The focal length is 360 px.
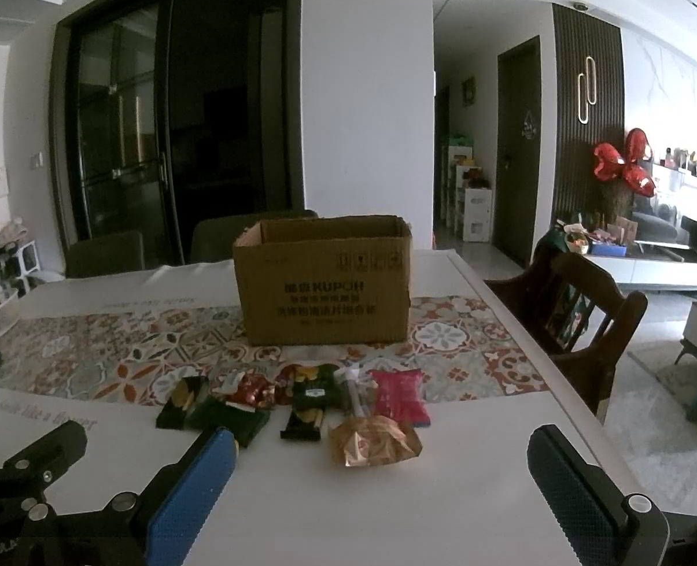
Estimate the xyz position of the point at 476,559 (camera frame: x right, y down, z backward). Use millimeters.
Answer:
(90, 201, -191)

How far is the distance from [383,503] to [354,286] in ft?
0.89

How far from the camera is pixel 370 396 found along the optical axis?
370mm

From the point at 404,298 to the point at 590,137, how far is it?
2622 millimetres

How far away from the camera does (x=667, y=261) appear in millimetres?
2015

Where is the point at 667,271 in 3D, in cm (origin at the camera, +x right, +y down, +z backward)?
(256.6, -18.2, -203.8)

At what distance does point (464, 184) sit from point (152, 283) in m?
3.51

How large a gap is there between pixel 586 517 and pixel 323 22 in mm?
1770

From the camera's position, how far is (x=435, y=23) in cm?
281.5

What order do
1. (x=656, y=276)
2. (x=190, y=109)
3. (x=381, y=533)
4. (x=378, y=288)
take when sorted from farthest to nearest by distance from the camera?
(x=656, y=276) > (x=190, y=109) > (x=378, y=288) > (x=381, y=533)

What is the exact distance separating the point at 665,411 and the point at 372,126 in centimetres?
193.3

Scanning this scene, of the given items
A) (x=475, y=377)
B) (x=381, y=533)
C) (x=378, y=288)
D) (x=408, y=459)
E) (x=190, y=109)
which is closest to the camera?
(x=381, y=533)

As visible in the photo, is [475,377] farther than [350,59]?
No

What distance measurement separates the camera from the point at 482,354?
0.45 m

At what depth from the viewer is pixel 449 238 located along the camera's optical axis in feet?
12.12

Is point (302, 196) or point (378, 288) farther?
point (302, 196)

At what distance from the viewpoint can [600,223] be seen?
2.21 m

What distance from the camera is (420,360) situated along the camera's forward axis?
44.5 centimetres

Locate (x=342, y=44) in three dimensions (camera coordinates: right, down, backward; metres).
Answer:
(-0.055, -1.076, -1.348)

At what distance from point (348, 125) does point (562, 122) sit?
1713mm

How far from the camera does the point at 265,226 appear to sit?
575mm

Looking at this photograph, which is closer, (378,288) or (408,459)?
(408,459)

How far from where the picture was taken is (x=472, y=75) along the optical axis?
11.737 ft
